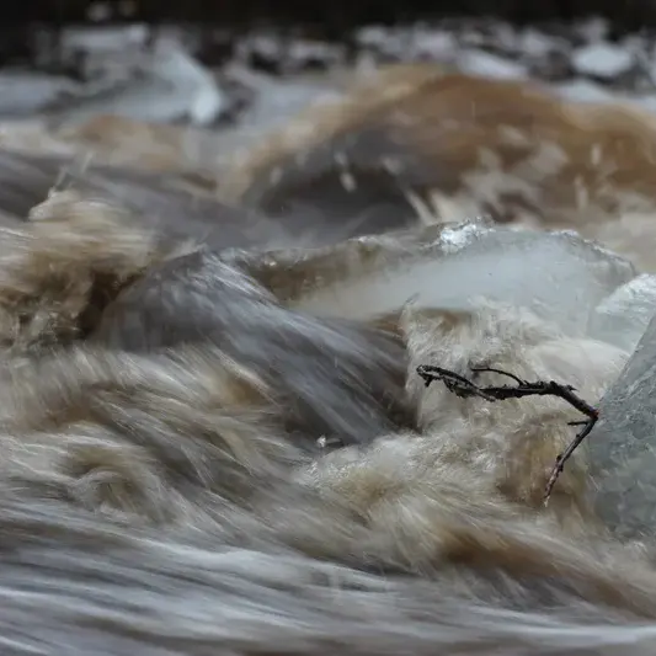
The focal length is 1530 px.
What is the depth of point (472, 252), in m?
3.289
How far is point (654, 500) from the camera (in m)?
2.430
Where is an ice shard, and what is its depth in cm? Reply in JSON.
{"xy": [468, 272], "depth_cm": 324.2}
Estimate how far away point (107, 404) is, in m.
2.655
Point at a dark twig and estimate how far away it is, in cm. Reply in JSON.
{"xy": [517, 392], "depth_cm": 243.6}
